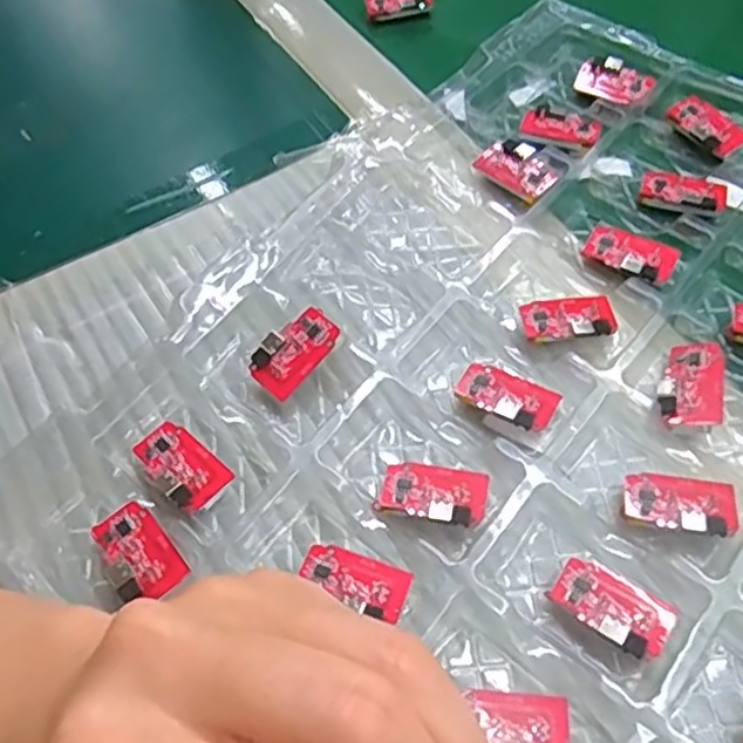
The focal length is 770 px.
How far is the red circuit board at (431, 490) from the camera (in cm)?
26.6
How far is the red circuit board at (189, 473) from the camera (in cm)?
27.4
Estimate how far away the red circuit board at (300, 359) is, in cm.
29.4
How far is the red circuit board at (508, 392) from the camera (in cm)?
28.3
